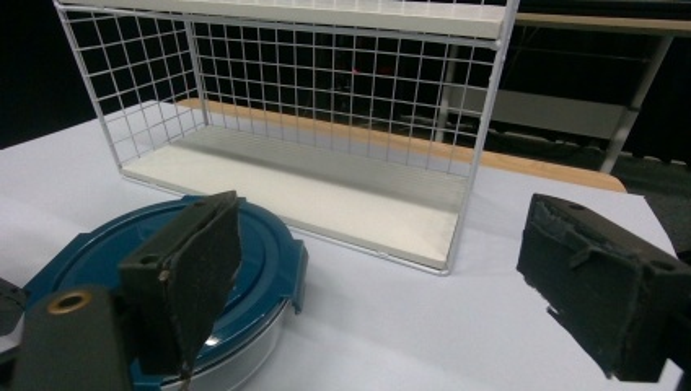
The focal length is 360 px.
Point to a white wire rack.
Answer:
(326, 80)

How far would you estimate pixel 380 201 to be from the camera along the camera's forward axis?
0.38 metres

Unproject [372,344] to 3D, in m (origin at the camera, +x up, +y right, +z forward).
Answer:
(-0.106, 0.019, 0.249)

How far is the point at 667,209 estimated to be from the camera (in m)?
1.52

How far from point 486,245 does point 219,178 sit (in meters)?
0.30

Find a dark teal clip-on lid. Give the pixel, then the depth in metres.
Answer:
[266,245], 0.231 metres

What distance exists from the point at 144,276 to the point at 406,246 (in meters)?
0.27

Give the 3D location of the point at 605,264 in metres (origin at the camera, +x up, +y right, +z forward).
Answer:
(-0.013, 0.047, 0.064)

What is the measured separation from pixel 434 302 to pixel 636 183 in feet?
6.45

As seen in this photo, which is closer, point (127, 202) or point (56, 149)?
point (127, 202)

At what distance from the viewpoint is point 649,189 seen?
1.66m

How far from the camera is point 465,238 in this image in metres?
0.35

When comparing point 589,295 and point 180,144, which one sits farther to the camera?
point 180,144

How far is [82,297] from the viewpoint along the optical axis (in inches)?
2.46

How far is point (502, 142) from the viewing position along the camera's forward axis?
1.99 metres

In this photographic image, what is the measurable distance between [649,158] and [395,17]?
2310 mm

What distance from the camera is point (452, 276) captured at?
1.004ft

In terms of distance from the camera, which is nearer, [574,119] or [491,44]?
[491,44]

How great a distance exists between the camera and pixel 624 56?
1.51 meters
